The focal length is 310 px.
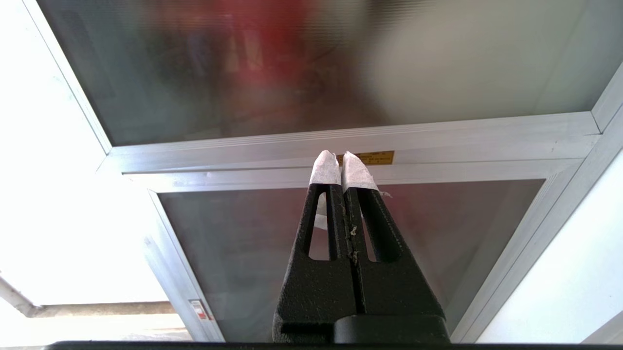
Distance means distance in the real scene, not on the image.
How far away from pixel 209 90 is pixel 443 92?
10.48 inches

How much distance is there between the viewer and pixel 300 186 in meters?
0.41

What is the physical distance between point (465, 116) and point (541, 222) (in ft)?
0.81

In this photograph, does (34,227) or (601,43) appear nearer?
(601,43)

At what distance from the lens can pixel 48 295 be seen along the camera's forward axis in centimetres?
99.4

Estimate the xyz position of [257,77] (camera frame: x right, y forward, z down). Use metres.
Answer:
(-0.060, 0.340, -0.107)

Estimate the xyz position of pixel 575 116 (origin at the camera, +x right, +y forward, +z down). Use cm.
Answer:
(31.3, 37.1, -7.1)

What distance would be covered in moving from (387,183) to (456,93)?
137 millimetres

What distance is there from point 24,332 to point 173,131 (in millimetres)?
1254

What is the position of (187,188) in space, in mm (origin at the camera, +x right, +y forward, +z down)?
(-167, 415, 17)

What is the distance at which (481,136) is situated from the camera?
0.37 meters

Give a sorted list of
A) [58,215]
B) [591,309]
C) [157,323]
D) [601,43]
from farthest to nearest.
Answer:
[157,323] → [58,215] → [591,309] → [601,43]

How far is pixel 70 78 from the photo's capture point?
0.33 meters

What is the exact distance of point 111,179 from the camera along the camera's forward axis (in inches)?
15.88

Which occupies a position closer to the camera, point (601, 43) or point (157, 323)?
point (601, 43)

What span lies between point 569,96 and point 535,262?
32.2 cm

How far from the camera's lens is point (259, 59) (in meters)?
0.33

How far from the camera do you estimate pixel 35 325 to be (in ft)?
3.47

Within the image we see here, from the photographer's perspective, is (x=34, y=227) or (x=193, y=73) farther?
(x=34, y=227)

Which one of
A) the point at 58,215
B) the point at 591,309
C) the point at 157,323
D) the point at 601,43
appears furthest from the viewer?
the point at 157,323

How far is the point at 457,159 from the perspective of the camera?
39.4 cm

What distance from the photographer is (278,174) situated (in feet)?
1.31
